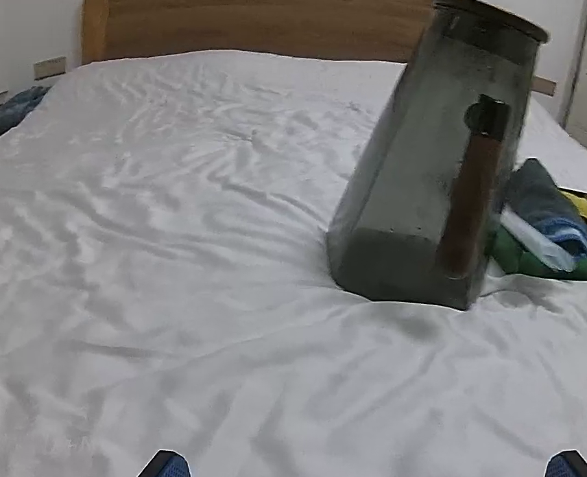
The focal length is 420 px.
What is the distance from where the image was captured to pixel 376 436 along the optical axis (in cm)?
16.8

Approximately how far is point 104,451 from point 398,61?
1719 millimetres

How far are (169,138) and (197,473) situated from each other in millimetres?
561

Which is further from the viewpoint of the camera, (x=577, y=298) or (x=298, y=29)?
(x=298, y=29)

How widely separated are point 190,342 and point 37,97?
1.653 metres

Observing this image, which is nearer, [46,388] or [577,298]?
[46,388]

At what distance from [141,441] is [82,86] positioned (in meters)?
1.203

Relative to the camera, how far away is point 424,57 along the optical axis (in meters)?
0.243

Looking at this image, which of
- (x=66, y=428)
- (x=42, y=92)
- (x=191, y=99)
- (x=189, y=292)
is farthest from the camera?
(x=42, y=92)

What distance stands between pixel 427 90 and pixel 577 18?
205.8 cm

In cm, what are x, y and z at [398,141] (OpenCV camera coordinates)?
(6.4, -6.3, 26.0)

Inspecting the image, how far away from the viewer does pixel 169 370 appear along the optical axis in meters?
0.203

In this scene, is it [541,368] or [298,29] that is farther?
[298,29]

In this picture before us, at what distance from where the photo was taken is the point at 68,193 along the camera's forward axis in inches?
16.95

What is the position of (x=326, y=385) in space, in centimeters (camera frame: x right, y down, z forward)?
(1.5, 7.1, 19.6)

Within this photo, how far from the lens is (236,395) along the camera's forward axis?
0.623ft

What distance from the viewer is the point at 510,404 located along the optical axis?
18.1cm

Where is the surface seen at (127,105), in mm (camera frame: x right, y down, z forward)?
(-409, -341, 952)

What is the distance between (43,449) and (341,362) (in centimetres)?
15.9

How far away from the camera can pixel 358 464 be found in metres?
0.155

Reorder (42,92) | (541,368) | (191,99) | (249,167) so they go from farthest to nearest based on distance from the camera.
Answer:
(42,92), (191,99), (249,167), (541,368)

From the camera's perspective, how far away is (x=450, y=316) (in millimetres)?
248

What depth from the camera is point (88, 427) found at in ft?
0.557
